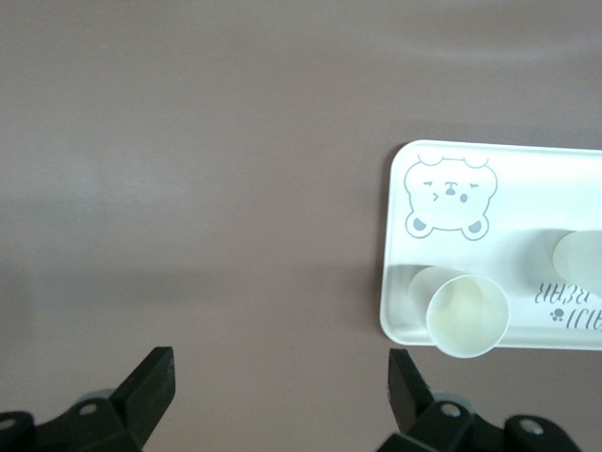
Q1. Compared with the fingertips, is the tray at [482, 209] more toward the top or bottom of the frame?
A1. Top.

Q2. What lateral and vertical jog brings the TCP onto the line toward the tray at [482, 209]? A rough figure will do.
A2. 20 centimetres to the right / 6 centimetres up.

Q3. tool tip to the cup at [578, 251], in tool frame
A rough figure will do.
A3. 29 centimetres to the right / 2 centimetres up / 21 centimetres forward.

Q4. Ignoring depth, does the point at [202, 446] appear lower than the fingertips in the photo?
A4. Yes.

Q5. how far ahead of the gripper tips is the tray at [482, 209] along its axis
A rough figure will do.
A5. ~24 centimetres.

